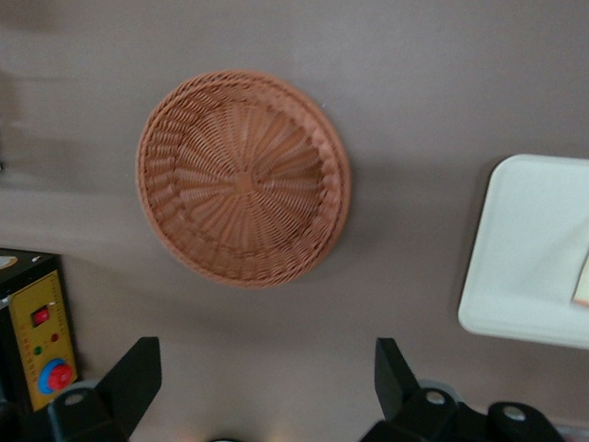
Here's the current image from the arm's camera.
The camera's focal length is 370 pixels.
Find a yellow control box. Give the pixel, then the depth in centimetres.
<35, 326>, 58.2 cm
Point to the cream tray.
<531, 250>
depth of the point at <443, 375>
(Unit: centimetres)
58.2
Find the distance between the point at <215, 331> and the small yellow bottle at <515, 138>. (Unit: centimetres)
Small yellow bottle not found.
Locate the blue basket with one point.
Not in this picture.
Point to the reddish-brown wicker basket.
<244, 178>
